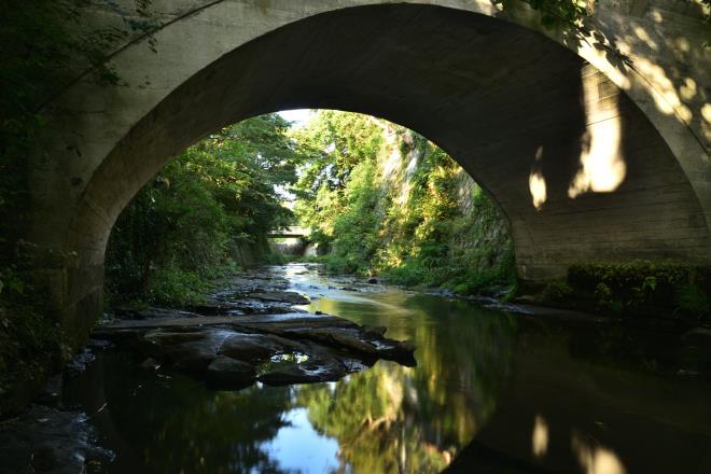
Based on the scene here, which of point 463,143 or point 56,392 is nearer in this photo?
point 56,392

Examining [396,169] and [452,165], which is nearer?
[452,165]

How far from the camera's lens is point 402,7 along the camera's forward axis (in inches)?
214

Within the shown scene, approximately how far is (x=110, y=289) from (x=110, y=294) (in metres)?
0.23

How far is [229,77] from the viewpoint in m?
5.42

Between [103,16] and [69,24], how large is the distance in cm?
29

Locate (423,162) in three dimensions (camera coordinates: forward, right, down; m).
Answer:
(20.42, 2.90, -3.18)

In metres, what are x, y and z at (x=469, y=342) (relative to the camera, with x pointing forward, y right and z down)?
(6.62, 1.57, 1.45)

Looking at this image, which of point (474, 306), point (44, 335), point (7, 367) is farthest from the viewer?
point (474, 306)

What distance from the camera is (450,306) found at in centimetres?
1088

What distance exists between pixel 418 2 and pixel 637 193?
16.1ft

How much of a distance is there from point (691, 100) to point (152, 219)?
8.79 meters

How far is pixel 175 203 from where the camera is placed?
29.5ft

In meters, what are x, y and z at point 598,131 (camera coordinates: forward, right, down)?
(7.84, 3.96, -1.71)

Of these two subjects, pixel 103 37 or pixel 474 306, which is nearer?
pixel 103 37

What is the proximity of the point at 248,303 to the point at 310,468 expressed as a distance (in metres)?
7.05

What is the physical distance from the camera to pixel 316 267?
3450 cm

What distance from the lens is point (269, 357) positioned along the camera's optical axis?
199 inches

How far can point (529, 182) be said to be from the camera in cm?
976

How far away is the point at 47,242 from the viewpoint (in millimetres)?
3926

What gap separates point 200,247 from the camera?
13438 millimetres

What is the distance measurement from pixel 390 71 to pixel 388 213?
16304 mm

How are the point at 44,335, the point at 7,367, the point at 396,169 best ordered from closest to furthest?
the point at 7,367
the point at 44,335
the point at 396,169
